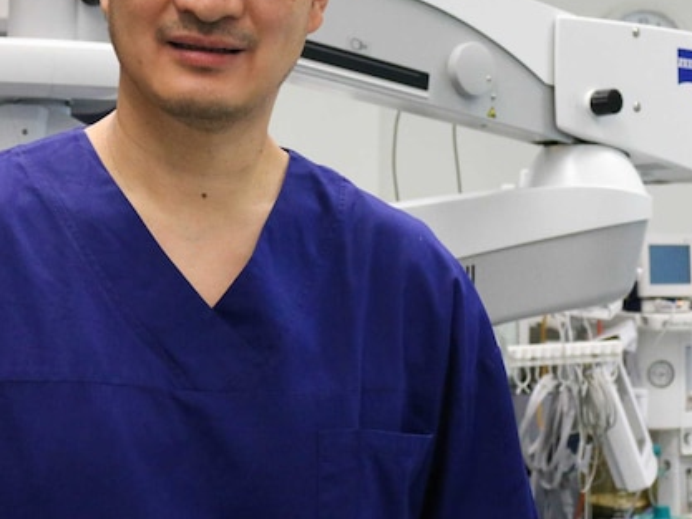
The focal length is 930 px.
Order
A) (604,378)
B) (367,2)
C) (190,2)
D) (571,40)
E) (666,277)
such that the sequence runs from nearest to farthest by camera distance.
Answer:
(190,2), (367,2), (571,40), (604,378), (666,277)

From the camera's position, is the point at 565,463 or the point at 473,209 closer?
the point at 473,209

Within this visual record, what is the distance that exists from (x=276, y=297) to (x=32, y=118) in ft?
1.26

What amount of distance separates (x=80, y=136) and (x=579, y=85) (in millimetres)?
754

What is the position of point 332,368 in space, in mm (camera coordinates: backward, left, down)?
(-853, 13, 98)

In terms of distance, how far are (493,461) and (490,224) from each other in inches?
16.5

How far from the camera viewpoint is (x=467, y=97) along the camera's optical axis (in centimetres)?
122

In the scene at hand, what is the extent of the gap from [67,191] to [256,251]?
180 millimetres

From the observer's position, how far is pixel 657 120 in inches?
55.2

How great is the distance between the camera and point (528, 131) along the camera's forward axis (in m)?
1.31

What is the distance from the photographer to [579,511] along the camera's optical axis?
2.62 metres

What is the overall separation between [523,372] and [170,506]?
182 centimetres

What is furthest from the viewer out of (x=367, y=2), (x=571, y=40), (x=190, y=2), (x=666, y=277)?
(x=666, y=277)

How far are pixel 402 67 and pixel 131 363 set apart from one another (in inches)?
22.0

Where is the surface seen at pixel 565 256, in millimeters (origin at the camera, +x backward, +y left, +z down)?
(-1329, -304, -6)

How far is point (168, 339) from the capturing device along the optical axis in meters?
0.80

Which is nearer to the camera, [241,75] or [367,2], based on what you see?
[241,75]

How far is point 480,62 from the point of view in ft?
3.99

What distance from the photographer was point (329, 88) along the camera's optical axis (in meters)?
1.16

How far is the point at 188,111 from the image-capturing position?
76cm

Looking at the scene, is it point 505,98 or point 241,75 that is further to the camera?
point 505,98

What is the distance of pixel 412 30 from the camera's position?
1163 millimetres

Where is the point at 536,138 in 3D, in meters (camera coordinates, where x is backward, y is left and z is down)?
(-1.35, -0.27, -0.18)
